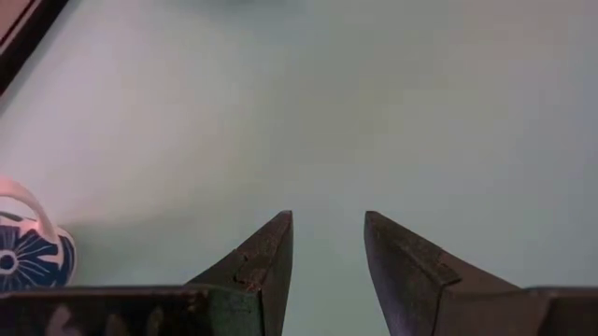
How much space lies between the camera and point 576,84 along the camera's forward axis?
0.671 feet

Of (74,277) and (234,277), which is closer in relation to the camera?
(234,277)

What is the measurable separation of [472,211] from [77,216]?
302 mm

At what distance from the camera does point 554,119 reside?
7.94 inches

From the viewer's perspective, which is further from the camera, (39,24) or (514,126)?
(39,24)

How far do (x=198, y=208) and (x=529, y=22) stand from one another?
0.283 meters

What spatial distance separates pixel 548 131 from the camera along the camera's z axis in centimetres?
20.1

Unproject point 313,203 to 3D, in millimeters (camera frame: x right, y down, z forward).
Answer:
(8, 24, 216)

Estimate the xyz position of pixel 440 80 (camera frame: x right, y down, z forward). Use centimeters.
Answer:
(10.3, -6.7, 22.2)

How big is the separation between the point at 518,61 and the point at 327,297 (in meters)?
0.215

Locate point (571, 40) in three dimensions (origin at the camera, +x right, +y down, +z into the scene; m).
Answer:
(0.191, -0.092, 0.212)

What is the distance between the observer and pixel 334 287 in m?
0.200

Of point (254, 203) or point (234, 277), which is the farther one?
point (254, 203)

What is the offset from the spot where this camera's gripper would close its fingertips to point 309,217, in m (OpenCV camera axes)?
(-0.004, 0.014, 0.105)

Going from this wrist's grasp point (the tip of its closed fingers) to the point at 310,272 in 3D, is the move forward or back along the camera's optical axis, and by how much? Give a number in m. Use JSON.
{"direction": "forward", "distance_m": 0.096}

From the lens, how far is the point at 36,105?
0.286m

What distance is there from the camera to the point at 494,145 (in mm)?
204

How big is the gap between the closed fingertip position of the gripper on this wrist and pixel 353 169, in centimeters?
11.3

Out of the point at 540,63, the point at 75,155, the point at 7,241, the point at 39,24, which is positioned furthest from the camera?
the point at 39,24

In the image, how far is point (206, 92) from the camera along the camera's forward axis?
0.255m

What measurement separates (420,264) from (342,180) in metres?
0.151

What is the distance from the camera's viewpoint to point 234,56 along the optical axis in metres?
0.259

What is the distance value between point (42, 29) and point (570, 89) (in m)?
0.474

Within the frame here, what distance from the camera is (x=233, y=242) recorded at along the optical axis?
0.220 m

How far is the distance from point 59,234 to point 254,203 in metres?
0.154

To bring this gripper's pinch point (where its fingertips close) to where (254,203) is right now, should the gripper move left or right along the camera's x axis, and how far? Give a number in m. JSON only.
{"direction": "left", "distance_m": 0.045}

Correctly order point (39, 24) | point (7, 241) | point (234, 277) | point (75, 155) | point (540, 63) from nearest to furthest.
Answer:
point (234, 277)
point (7, 241)
point (540, 63)
point (75, 155)
point (39, 24)
